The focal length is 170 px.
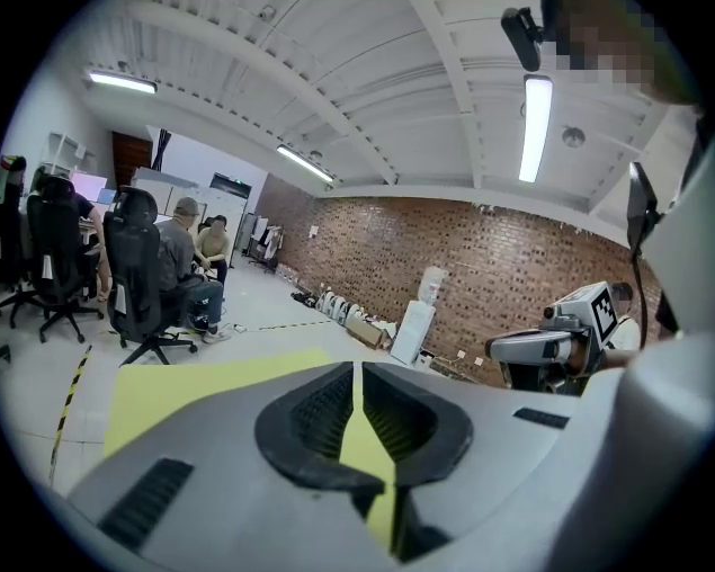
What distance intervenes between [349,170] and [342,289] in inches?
100.40

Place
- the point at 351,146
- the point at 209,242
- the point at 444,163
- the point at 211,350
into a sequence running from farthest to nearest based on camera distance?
the point at 351,146 → the point at 444,163 → the point at 209,242 → the point at 211,350

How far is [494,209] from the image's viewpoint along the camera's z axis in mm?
1841

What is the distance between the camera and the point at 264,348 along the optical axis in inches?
60.87

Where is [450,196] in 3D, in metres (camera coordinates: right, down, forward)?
(1.425, -1.360, 2.210)

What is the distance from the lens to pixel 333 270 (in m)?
3.510

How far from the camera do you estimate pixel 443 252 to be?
2.276 metres

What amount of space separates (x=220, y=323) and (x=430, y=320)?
2621 mm

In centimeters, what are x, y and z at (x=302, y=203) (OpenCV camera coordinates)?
(-164.1, -245.9, 460.2)

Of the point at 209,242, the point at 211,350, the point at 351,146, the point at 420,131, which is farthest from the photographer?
the point at 351,146

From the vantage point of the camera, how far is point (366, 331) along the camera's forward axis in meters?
2.368

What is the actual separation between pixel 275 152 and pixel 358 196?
1996 mm

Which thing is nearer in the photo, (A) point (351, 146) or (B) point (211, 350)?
(B) point (211, 350)

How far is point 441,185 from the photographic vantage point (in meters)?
2.349

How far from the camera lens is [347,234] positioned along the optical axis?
11.163 feet

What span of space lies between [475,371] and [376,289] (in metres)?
1.932

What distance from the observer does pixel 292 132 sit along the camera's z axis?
216.6 centimetres

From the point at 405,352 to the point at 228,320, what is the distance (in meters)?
2.284

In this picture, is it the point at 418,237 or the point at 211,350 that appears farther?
the point at 418,237

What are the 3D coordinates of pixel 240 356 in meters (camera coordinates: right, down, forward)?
(-1.048, 0.638, 1.289)

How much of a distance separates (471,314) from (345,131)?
2.988m

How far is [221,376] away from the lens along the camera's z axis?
319mm
